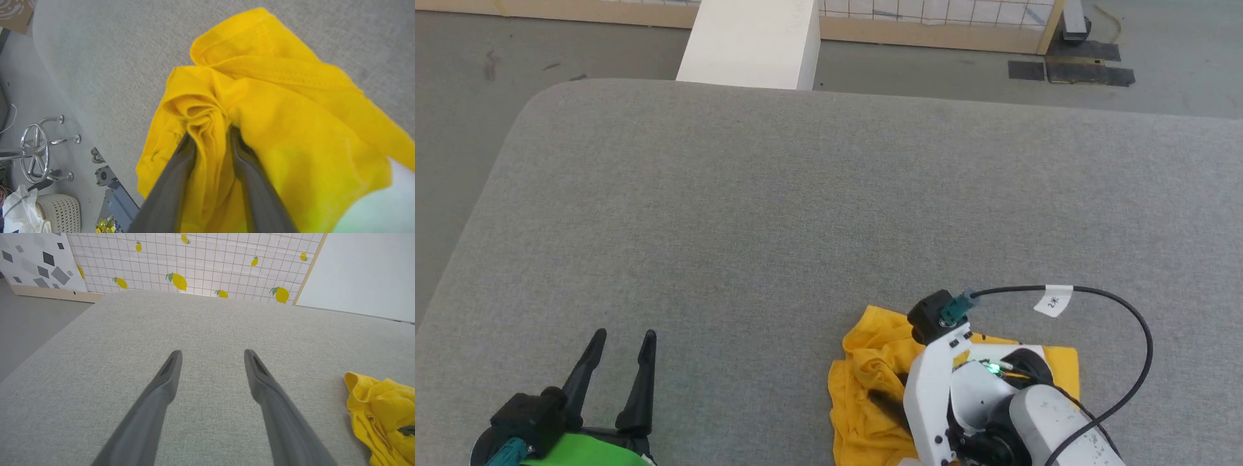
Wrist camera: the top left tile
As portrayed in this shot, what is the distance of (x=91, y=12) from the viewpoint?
0.170m

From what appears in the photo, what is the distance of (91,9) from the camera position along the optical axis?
170 millimetres

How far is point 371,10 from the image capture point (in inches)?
3.19

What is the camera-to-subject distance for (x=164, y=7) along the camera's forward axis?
0.430 feet
